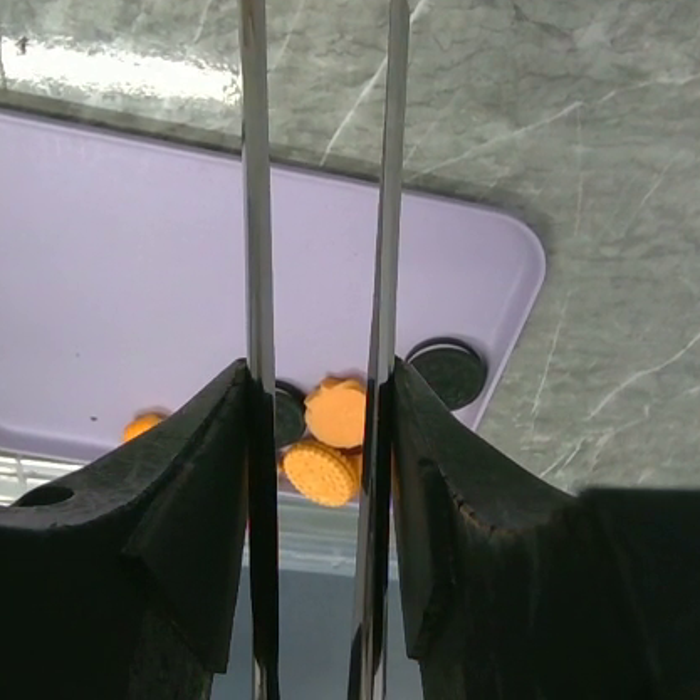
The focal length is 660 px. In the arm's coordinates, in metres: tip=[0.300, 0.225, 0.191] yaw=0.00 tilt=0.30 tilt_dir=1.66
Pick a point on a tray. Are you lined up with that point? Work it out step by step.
Tray: at (81, 250)
Where the gripper would land: (348, 121)
Gap right in the picture: about -0.136 m
Gap up in the picture: about -0.066 m
Picture right, in the arm's axes = (cos(yaw), sin(yaw)) = (cos(0.00), sin(0.00)) = (1.000, 0.000)
Picture up, in the arm's axes = (-sin(yaw), cos(yaw)) = (0.000, 1.000)
Move = gap right * picture right + gap up * picture up = -0.136 * (1.000, 0.000) + (-0.066) * (0.000, 1.000) = (-0.136, -0.066) m
New position = tip + move = (0.300, 0.225) + (-0.136, -0.066) = (0.164, 0.159) m
Distance to move = sqrt((-0.136)^2 + (-0.066)^2) = 0.151 m
Lined up (within 0.02 m)? 0.151 >= 0.02, so no
